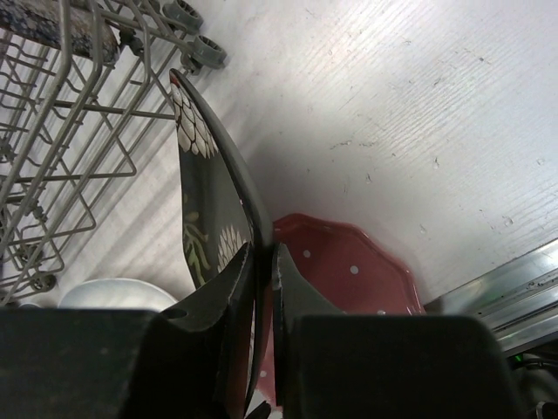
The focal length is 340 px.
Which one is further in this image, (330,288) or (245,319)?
(330,288)

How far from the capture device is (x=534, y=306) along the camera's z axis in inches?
9.13

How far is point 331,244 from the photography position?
28.8 cm

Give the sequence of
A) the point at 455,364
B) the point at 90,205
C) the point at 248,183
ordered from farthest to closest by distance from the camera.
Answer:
the point at 90,205 > the point at 248,183 > the point at 455,364

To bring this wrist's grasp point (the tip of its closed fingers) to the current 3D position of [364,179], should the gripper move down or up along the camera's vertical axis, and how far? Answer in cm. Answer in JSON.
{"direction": "up", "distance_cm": 4.5}

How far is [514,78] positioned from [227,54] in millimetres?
239

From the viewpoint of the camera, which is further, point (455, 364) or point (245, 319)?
point (245, 319)

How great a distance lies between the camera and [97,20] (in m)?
0.21

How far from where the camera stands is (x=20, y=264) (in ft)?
1.83

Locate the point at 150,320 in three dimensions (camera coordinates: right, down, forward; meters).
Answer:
(-0.014, 0.012, 0.038)

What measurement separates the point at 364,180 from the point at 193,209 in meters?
0.15

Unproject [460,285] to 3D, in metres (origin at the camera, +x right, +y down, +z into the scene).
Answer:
(0.135, 0.052, 0.251)

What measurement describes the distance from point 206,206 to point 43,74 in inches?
14.97

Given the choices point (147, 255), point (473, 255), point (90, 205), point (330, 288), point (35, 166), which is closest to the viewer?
point (473, 255)

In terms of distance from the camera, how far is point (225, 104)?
1.106ft

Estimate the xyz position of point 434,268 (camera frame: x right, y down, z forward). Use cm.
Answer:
(11.8, 4.1, 25.9)

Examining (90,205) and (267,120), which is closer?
(267,120)

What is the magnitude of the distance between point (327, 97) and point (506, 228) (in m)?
0.17

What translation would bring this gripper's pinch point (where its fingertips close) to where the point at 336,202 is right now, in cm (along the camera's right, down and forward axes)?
(5.5, -2.6, 14.3)

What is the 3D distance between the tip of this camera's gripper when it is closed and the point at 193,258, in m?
0.18

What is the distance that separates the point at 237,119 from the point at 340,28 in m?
0.12

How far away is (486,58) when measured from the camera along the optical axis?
0.22m

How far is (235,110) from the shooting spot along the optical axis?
1.089 feet

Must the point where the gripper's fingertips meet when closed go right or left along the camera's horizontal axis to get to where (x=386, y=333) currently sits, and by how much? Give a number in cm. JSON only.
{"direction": "right", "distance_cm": 1.7}

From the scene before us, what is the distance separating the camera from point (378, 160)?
0.27 metres

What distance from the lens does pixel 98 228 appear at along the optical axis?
1.575 feet

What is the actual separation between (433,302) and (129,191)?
0.37m
